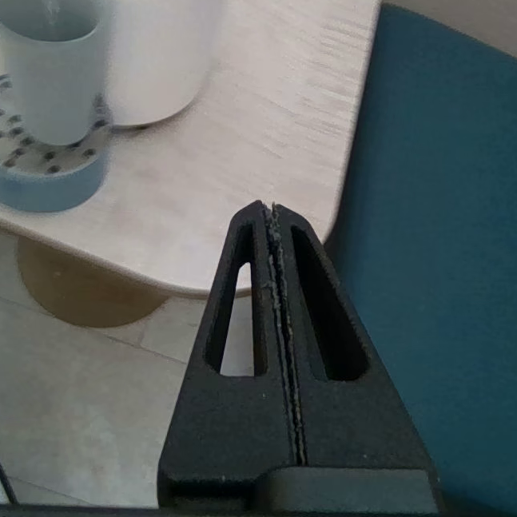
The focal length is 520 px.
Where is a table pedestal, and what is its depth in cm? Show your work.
Position in the image: (95, 299)
Edge pixels: (18, 267), (142, 317)
Size in pixels = √((142 − 18)² + (317 − 267)²) = 134 px
Actual size ≈ 30.7 cm
Distance from the camera = focal length × actual size ÷ size in pixels = 520 × 30.7 ÷ 134 = 119.1 cm
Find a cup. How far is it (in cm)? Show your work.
Position in the image: (70, 49)
Edge pixels: (0, 56), (107, 61)
Size in pixels = √((107 − 0)² + (61 − 56)²) = 107 px
Actual size ≈ 7.1 cm
Distance from the camera = focal length × actual size ÷ size in pixels = 520 × 7.1 ÷ 107 = 34.5 cm
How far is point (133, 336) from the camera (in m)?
1.16
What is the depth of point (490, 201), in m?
1.05
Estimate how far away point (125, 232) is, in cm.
45.2
